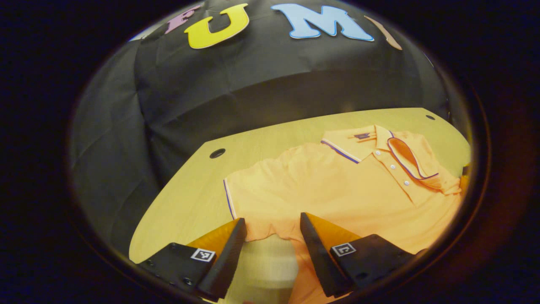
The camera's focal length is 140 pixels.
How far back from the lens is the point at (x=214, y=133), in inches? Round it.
23
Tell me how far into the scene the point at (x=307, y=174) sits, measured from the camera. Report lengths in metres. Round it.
0.24
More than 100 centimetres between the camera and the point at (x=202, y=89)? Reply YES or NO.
NO
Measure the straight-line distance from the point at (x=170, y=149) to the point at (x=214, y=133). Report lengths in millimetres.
376
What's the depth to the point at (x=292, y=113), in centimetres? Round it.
49
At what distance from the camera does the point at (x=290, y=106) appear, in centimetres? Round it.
48
